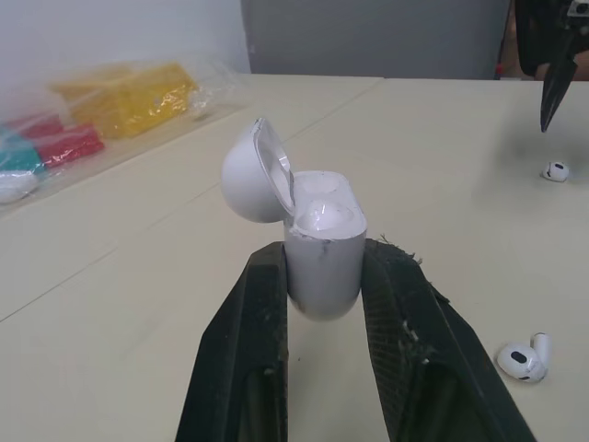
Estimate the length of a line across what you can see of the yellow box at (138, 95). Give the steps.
Real size ~ 17.4 cm
Endpoints: (72, 116), (192, 79)
Size in pixels = sqrt((192 - 72)**2 + (116 - 79)**2) = 126 px
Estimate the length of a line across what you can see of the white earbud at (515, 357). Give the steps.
Real size ~ 2.3 cm
Endpoints: (497, 357), (548, 357)
Size in pixels = 548 - 497 = 51 px
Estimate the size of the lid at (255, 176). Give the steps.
Real size ~ 2.2 cm
Endpoints: (244, 133), (268, 222)
Size in pixels = sqrt((268 - 244)**2 + (222 - 133)**2) = 92 px
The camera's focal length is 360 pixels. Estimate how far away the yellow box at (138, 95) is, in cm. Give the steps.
Distance from the camera = focal length * real size / size in pixels = 360 * 17.4 / 126 = 49.7 cm
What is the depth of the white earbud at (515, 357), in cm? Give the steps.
Distance from the camera = focal length * real size / size in pixels = 360 * 2.3 / 51 = 16.2 cm
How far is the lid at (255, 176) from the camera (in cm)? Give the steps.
Distance from the camera = focal length * real size / size in pixels = 360 * 2.2 / 92 = 8.6 cm
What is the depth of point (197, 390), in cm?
5.7
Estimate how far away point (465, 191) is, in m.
0.280
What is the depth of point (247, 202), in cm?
8.2
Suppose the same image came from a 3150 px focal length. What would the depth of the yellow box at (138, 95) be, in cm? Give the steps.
Distance from the camera = focal length * real size / size in pixels = 3150 * 17.4 / 126 = 435.0 cm
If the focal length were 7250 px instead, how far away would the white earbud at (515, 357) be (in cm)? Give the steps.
Distance from the camera = focal length * real size / size in pixels = 7250 * 2.3 / 51 = 327.0 cm
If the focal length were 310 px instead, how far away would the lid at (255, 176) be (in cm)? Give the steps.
Distance from the camera = focal length * real size / size in pixels = 310 * 2.2 / 92 = 7.4 cm
